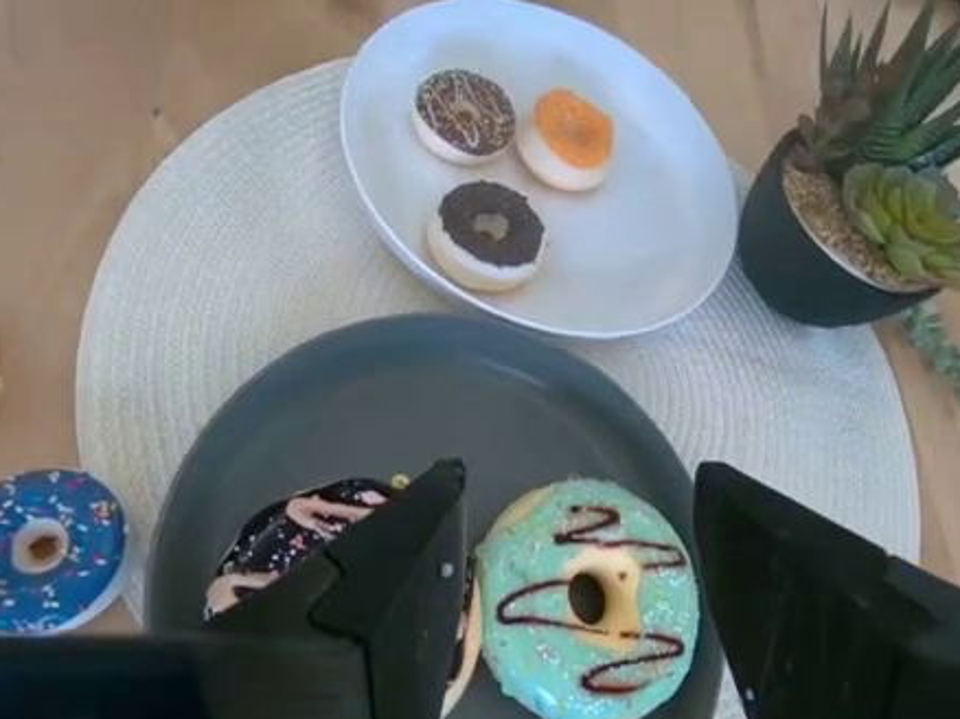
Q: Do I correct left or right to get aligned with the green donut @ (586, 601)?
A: right
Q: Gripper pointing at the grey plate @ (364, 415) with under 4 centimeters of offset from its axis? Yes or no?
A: no
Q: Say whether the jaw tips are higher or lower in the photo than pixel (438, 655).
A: higher
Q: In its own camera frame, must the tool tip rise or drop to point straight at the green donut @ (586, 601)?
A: down
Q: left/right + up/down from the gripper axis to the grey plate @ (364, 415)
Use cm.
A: left by 6.5 centimeters, down by 4.5 centimeters
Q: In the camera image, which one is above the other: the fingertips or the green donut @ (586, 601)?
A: the fingertips
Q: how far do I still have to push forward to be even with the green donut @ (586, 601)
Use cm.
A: approx. 11.4 centimeters
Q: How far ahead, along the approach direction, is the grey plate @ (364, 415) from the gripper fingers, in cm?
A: approx. 14.6 centimeters
